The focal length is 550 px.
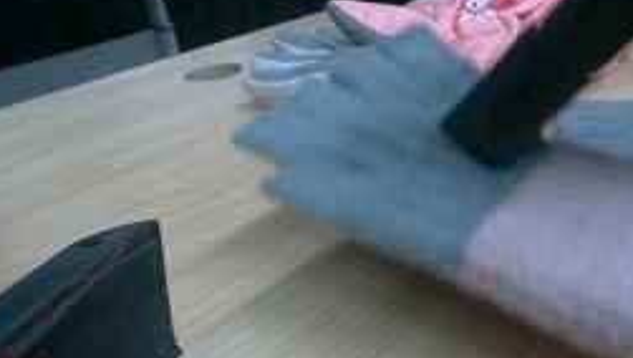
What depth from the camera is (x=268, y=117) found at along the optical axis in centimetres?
21.1

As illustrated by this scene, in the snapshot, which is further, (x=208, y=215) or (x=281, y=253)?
(x=208, y=215)

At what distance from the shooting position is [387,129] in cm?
18.7

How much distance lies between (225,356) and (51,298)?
12.0 centimetres

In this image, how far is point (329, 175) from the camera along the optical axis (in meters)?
0.18

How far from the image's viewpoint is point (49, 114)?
1.445ft

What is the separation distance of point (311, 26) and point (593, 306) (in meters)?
0.51

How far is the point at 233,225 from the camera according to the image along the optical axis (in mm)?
257

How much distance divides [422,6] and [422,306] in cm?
31.1

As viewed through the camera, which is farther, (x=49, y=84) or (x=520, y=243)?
(x=49, y=84)

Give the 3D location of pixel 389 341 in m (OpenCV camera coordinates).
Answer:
(0.024, 0.054, 0.176)

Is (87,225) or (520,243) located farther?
(87,225)

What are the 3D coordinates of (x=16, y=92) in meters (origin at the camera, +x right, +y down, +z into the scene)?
(-0.790, -0.227, 1.577)

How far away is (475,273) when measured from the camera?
0.449ft

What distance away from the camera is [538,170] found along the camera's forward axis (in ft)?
0.52

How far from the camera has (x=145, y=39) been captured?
174.1 centimetres

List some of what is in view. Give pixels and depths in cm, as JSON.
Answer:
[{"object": "pink cuff", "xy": [596, 253], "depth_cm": 13.1}]

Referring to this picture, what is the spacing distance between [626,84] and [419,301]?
252 millimetres
